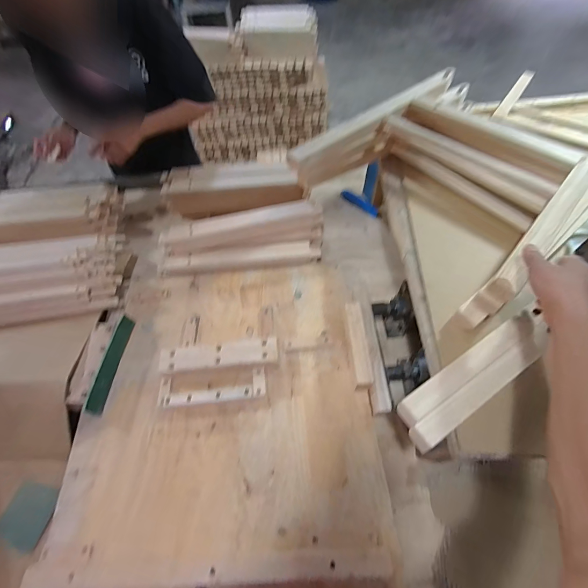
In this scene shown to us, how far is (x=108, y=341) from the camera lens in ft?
2.29

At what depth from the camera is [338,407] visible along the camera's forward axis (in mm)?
649

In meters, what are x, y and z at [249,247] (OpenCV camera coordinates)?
(-0.117, -0.124, 0.840)

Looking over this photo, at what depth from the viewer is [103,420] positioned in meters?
0.66

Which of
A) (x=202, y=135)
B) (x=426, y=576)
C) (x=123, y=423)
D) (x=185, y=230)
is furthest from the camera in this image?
(x=202, y=135)

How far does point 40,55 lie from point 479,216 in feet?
3.73

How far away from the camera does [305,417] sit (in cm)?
64.5

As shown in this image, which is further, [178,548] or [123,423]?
[123,423]

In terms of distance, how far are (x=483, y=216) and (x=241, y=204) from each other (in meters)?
0.65

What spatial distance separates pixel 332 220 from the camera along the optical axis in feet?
3.16

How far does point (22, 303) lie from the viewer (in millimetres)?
722

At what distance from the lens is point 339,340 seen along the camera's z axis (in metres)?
0.72

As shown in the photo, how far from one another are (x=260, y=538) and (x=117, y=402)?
0.39m

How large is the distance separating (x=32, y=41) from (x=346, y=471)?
123.3 centimetres

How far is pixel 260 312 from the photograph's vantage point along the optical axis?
774mm

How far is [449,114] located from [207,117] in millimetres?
1692

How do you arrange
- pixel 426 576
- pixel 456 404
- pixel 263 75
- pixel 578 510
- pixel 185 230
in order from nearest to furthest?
pixel 578 510 < pixel 456 404 < pixel 426 576 < pixel 185 230 < pixel 263 75

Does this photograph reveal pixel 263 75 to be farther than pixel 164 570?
Yes

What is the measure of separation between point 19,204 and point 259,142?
4.936 feet

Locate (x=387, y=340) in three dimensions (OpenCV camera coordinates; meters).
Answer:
(0.230, 0.114, 0.763)

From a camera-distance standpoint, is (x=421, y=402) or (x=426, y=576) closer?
(x=421, y=402)

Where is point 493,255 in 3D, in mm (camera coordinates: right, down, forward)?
(397, -77, 618)

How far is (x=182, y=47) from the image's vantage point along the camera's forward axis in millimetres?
879
